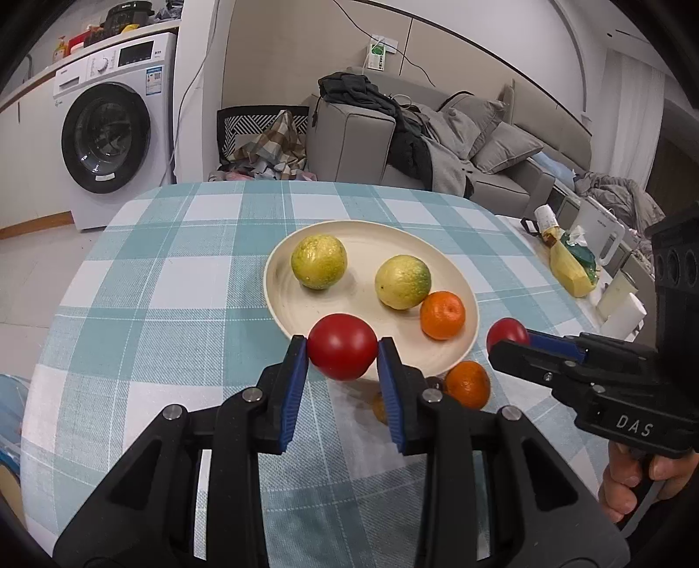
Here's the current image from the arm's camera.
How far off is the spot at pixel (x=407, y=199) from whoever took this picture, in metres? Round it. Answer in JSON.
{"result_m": 0.45}

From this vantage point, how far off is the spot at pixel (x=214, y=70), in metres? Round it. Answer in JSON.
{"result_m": 0.83}

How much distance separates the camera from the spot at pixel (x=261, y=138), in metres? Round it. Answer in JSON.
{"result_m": 1.26}

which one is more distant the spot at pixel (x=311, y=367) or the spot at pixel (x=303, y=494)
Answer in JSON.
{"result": "spot at pixel (x=311, y=367)"}

